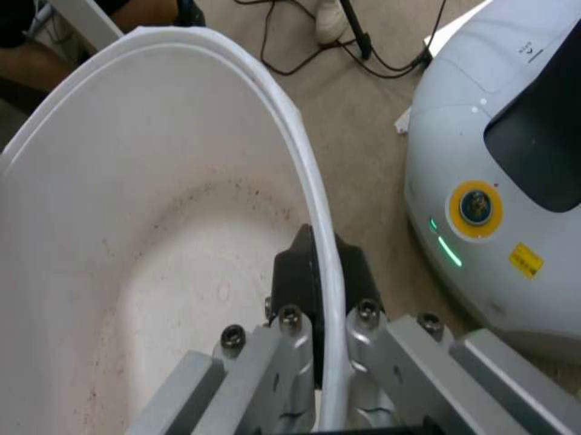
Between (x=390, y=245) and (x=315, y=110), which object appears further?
(x=315, y=110)

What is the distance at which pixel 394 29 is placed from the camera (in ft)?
3.328

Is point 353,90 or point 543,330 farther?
point 353,90

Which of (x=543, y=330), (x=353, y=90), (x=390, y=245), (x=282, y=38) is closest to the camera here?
(x=543, y=330)

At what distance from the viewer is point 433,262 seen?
0.674 metres

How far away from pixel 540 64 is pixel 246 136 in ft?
2.096

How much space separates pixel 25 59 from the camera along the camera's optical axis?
1.035 metres

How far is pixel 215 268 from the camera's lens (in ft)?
0.729

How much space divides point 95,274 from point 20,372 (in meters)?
0.065

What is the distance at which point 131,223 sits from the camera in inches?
9.57

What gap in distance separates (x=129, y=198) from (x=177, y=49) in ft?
0.341

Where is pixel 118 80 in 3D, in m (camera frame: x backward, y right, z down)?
(-0.202, -0.117, -0.072)

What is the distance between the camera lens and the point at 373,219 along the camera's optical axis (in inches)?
33.14

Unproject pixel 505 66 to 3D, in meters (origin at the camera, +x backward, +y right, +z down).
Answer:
(-0.576, 0.427, -0.226)

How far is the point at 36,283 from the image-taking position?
21.9 cm

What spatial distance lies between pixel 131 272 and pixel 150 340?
0.159 feet

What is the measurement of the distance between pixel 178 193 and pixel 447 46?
677 mm

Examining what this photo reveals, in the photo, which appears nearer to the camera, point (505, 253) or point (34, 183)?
point (34, 183)

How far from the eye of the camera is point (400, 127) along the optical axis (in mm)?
897

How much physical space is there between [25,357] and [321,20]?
1.117 m

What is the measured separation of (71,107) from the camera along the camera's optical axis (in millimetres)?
204

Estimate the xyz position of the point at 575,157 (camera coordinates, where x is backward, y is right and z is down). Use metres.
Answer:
(-0.492, 0.482, -0.077)

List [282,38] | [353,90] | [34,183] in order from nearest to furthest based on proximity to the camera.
[34,183]
[353,90]
[282,38]
